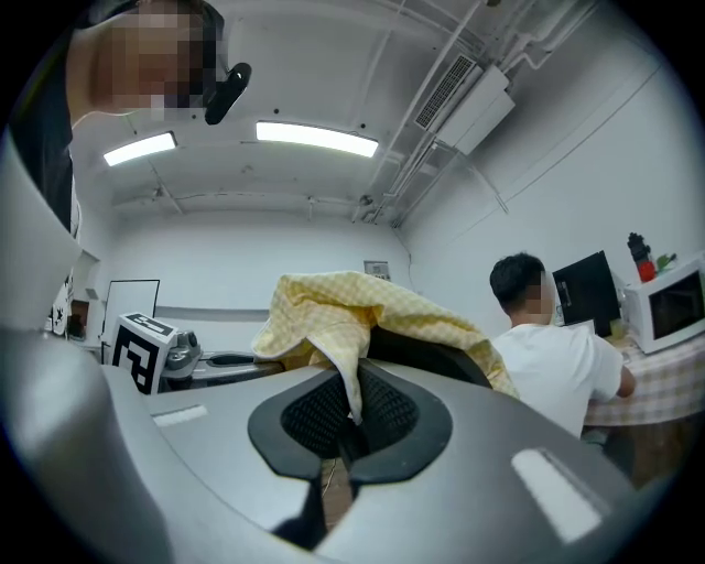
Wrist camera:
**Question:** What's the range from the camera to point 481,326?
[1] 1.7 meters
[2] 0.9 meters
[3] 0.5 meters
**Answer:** [1] 1.7 meters

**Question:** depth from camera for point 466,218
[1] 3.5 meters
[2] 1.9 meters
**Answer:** [2] 1.9 meters

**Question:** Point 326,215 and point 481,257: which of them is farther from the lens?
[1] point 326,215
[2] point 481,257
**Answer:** [1] point 326,215

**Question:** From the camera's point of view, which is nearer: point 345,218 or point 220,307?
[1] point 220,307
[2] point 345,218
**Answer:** [1] point 220,307

